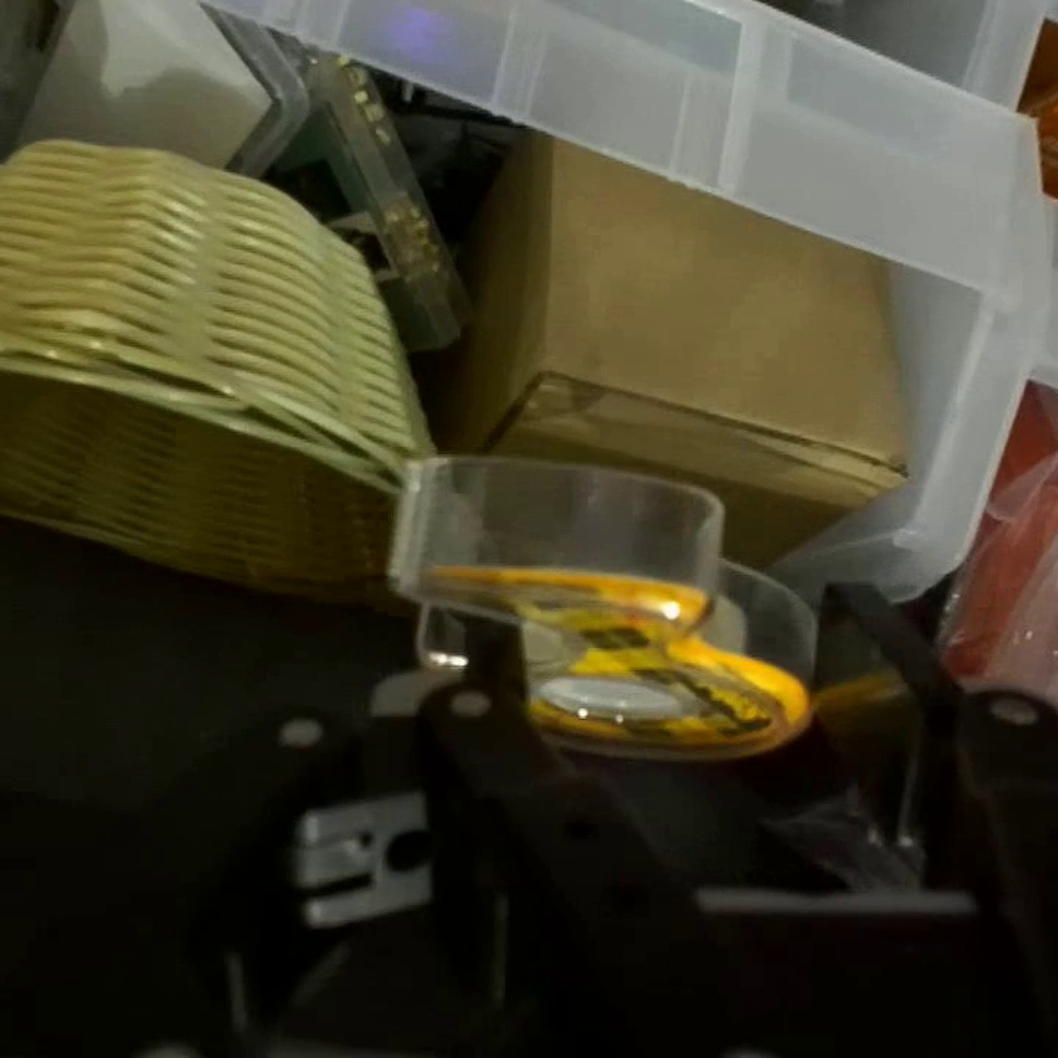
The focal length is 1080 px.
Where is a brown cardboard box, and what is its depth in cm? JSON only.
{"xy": [675, 354], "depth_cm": 25.8}
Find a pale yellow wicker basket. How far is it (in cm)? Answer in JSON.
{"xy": [106, 354], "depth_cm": 18.5}
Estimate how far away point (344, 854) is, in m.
0.115
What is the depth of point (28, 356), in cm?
18.4
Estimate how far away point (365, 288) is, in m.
0.245
